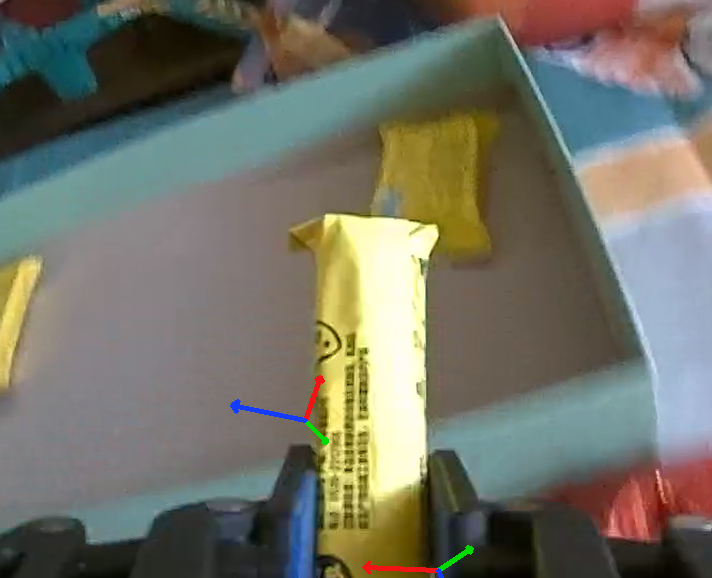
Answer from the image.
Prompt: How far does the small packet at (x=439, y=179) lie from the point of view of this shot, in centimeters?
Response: It's about 37.5 centimeters away.

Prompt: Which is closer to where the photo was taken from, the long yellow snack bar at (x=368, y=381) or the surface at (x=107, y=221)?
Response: Should be the long yellow snack bar at (x=368, y=381).

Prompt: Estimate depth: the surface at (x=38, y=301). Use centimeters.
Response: It's 45.7 centimeters away.

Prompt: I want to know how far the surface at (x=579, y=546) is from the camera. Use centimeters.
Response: Depth: 8.2 centimeters.

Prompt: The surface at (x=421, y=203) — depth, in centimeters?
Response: About 36.8 centimeters.

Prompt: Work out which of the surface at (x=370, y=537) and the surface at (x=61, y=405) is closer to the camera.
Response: It looks like the surface at (x=370, y=537) is nearer.

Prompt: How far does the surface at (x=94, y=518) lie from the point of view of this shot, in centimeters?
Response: Looks like 26.9 centimeters.

